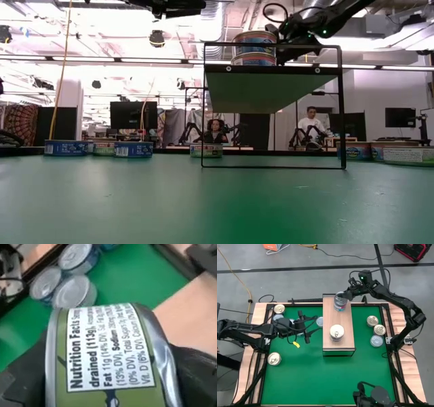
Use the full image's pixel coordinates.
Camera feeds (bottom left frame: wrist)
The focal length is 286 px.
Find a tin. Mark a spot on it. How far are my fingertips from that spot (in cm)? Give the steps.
Where the fingertips would meet: pixel (103, 344), depth: about 10.9 cm
Tin: pixel (111, 373), depth: about 7.9 cm
Forward = object depth - fingertip depth = 7.9 - 10.9 = -3.0 cm
Right of the fingertips: about -0.1 cm
Down from the fingertips: about 0.3 cm
Straight-line distance = sqrt(forward^2 + right^2 + down^2) = sqrt((-3.0)^2 + (-0.1)^2 + 0.3^2) = 3.0 cm
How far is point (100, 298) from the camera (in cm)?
52.0
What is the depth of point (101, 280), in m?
0.546
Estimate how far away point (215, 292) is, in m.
0.222
